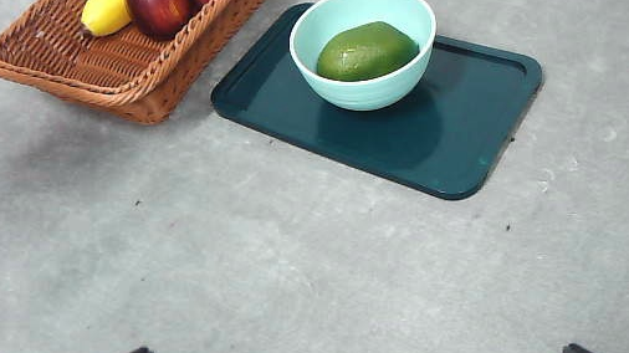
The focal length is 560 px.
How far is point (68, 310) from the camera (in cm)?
42.1
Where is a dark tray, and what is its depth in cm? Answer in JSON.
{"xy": [472, 119], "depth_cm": 46.6}
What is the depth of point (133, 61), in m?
0.560
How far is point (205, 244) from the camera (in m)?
0.437
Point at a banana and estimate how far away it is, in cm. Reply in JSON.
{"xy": [119, 1], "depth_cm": 55.5}
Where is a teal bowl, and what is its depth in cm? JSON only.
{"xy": [362, 86], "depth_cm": 43.2}
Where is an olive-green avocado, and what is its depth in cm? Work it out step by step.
Location: (367, 50)
Opposite edges: (318, 66), (411, 39)
Apparent size = sqrt((411 - 318)^2 + (66 - 39)^2) = 97 px
True size: about 8.2 cm
Depth = focal length * true size / apparent size = 560 * 8.2 / 97 = 47.3 cm
